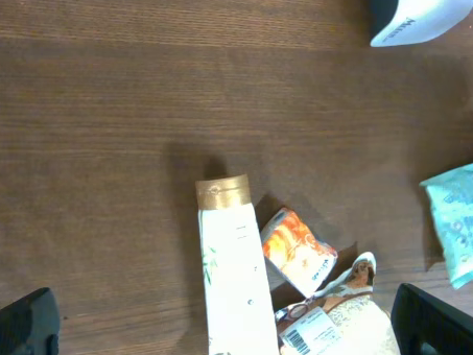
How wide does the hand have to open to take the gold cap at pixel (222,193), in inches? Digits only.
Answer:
0.9
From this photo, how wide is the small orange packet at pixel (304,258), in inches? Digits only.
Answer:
1.9
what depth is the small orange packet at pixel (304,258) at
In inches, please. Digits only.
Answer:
12.8
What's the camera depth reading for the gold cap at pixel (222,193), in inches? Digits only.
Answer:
11.3
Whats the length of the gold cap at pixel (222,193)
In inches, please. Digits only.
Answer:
1.7
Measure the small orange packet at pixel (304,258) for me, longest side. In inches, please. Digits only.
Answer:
3.1
